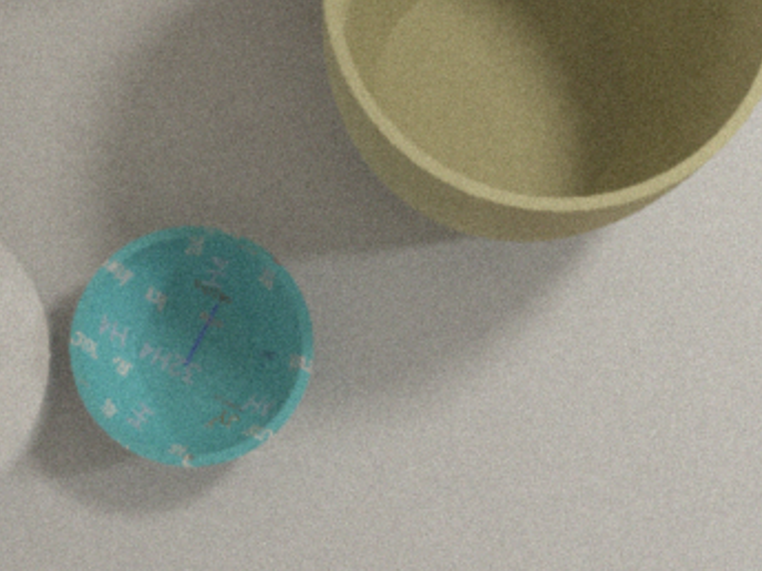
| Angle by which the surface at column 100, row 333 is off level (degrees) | 59 |
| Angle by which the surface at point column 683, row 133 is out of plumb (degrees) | 11 |
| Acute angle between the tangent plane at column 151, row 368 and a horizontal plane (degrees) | 1 |
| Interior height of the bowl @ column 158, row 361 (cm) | 2.7 |
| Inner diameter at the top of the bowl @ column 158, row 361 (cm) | 7.8 |
